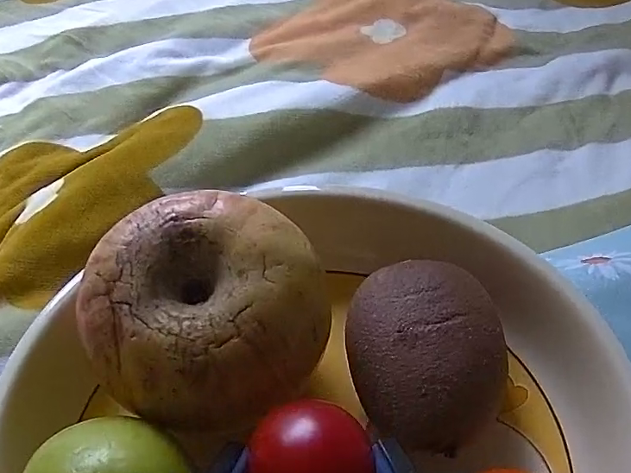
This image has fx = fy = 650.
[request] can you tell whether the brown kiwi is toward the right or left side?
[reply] right
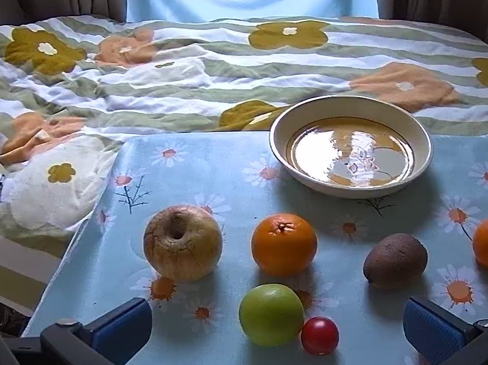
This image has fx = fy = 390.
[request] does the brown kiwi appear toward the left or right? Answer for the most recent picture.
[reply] right
